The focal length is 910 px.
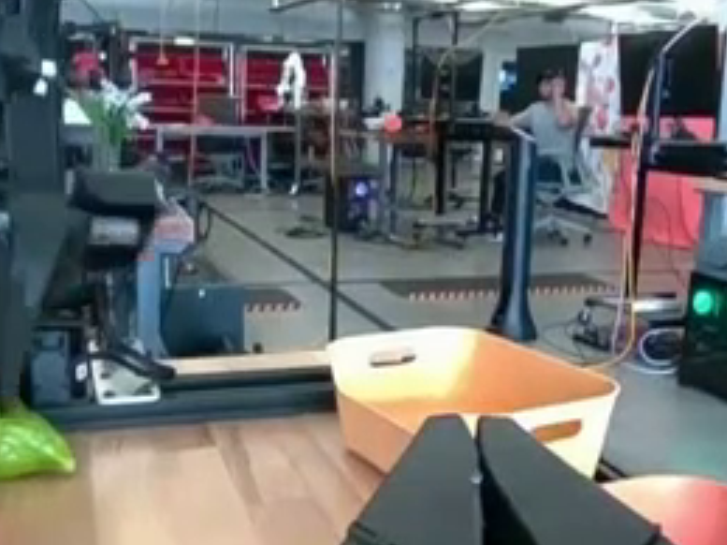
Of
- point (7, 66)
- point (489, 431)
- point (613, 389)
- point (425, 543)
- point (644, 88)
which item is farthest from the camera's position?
point (644, 88)

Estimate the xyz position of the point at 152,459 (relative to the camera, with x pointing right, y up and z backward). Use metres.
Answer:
(-0.156, -0.139, -0.673)

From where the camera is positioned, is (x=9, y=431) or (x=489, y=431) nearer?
(x=489, y=431)

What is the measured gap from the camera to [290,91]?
5.35m

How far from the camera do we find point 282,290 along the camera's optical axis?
4.35m

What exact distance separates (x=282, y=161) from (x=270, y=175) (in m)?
0.11

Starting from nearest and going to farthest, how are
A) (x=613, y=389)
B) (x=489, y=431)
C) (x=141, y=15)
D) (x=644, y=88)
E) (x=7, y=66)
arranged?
1. (x=489, y=431)
2. (x=7, y=66)
3. (x=613, y=389)
4. (x=644, y=88)
5. (x=141, y=15)

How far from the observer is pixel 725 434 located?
11.253ft

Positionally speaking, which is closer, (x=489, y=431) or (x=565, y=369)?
(x=489, y=431)

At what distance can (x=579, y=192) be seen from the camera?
5448mm

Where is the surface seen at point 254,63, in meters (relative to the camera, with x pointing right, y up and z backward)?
(-0.629, 1.200, -5.319)

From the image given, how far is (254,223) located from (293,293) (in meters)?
0.98

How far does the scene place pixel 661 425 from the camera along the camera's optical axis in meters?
3.52

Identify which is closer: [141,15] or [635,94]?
[635,94]

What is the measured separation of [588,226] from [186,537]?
5.33 m

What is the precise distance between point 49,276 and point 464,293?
4327 mm

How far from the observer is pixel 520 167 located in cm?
394.5

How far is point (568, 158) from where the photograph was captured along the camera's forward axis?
5339 mm

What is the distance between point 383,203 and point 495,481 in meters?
5.46

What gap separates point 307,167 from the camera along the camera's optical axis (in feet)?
17.85

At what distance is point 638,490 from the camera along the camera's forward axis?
449 millimetres

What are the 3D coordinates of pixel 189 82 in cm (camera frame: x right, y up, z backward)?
(-98.3, 106.7, -522.2)

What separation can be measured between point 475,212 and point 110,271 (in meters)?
5.37
